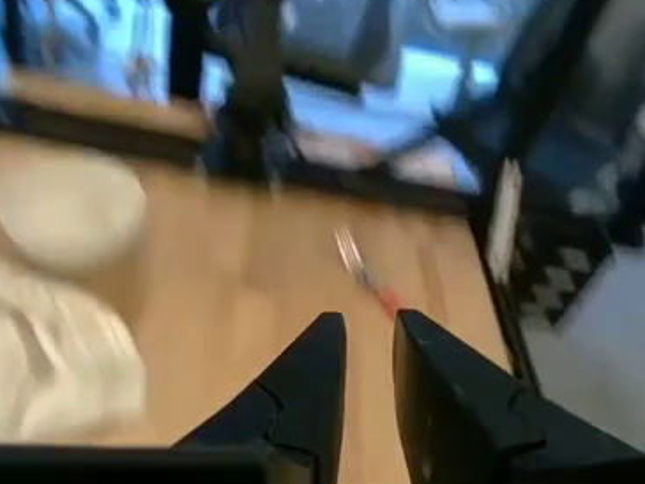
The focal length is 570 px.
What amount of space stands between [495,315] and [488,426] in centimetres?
70.1

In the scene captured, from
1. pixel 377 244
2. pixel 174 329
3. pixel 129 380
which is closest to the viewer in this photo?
pixel 129 380

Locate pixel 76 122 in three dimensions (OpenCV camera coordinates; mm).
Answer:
(-356, -173, 820)

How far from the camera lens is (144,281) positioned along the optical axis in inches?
25.26

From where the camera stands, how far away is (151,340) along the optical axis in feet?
1.926

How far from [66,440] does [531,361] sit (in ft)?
1.638

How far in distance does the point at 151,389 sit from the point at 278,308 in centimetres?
17.3

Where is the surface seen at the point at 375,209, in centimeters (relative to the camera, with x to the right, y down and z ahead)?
(7.7, -4.8, 84.4)

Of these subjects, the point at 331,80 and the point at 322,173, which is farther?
the point at 331,80

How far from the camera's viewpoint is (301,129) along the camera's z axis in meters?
0.923

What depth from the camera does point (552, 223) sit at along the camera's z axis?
0.891 m

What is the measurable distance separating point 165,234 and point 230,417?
67.0cm

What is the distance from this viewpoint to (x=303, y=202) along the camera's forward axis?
0.817 m

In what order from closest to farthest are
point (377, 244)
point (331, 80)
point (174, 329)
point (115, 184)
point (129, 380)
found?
point (129, 380) < point (174, 329) < point (115, 184) < point (377, 244) < point (331, 80)

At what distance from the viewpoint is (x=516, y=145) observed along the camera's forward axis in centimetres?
78.9

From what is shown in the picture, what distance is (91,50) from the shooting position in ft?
8.186

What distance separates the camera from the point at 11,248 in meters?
0.635

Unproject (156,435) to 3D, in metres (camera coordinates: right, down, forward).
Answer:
(-0.150, 0.174, 0.512)

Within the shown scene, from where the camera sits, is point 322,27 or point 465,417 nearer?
point 465,417

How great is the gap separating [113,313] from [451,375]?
578mm

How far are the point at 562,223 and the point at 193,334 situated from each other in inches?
23.62

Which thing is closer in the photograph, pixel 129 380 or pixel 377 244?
pixel 129 380

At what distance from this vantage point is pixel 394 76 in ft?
3.418
